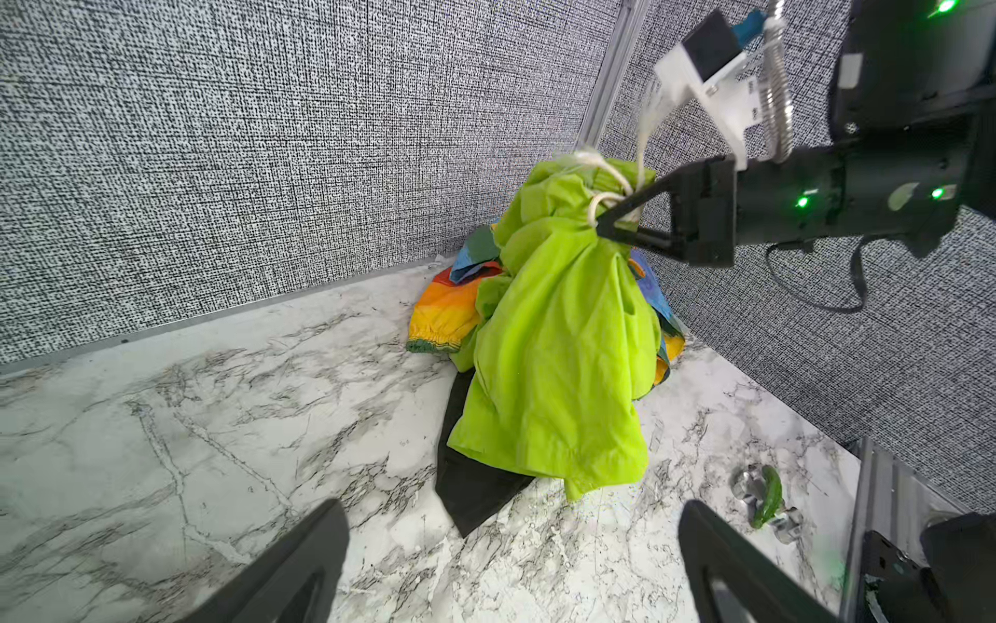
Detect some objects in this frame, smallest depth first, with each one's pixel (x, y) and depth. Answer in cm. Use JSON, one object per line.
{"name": "shiny metal object", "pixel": [775, 98], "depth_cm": 20.9}
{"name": "black cloth", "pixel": [471, 491], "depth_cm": 36.2}
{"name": "green pepper", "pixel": [773, 501], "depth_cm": 42.5}
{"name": "shiny metal object", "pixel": [748, 485], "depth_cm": 44.7}
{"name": "multicolored cloth", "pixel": [446, 313], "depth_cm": 48.4}

